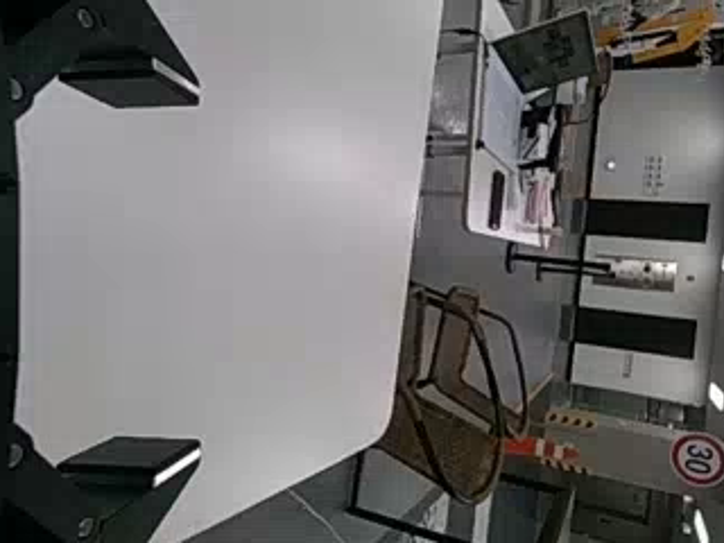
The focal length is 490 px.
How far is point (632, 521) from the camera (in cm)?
1000.3
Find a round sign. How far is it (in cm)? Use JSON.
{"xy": [697, 453], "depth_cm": 410.3}
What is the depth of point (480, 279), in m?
3.899
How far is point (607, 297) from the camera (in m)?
9.684
